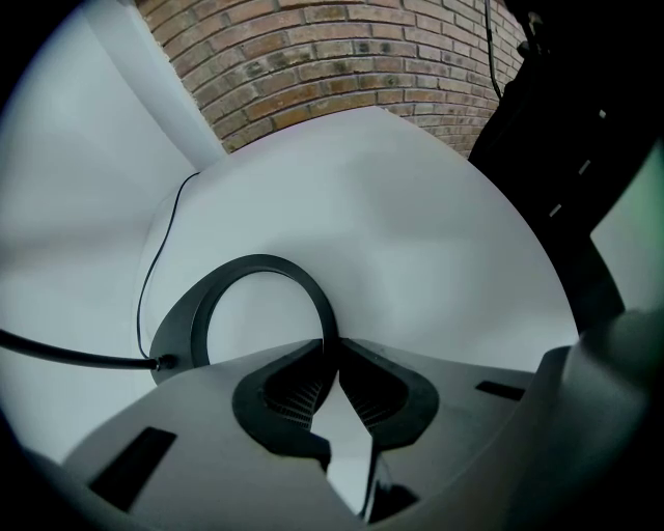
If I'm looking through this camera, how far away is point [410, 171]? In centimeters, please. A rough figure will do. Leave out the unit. 15
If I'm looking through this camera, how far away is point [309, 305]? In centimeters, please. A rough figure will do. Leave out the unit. 11
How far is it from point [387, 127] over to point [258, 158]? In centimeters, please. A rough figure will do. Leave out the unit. 22
